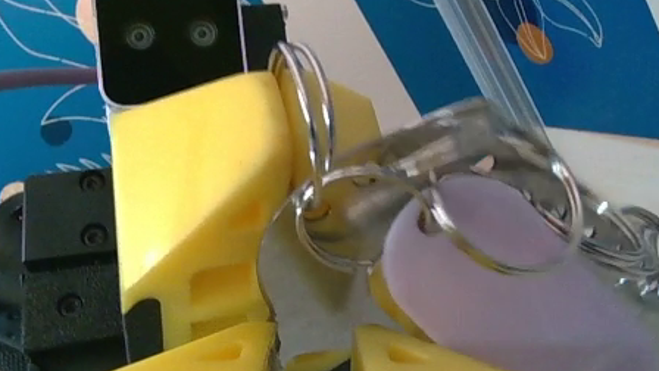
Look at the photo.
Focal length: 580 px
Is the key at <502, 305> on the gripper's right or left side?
Right
